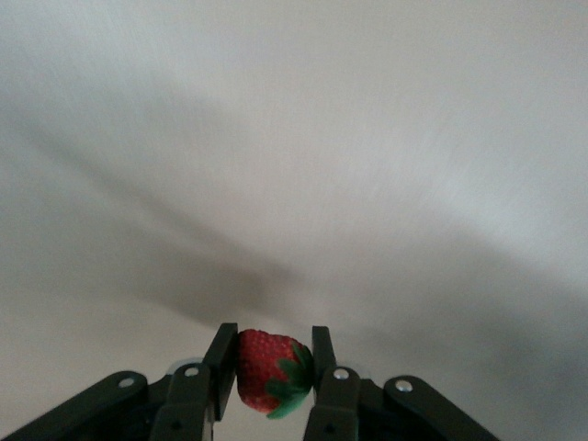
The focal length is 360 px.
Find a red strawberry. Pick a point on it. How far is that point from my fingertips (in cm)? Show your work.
Where the fingertips would meet: pixel (274, 359), depth ≈ 16.4 cm
Red strawberry: pixel (266, 369), depth ≈ 13.1 cm
Forward = object depth − fingertip depth = 13.1 − 16.4 = -3.3 cm
Right of the fingertips ≈ -0.1 cm
Down from the fingertips ≈ -0.9 cm
Distance = √(forward² + right² + down²) = √((-3.3)² + (-0.1)² + (-0.9)²) = 3.4 cm
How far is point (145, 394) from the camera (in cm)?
11.0
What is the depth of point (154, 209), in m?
0.186
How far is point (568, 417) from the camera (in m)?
0.229
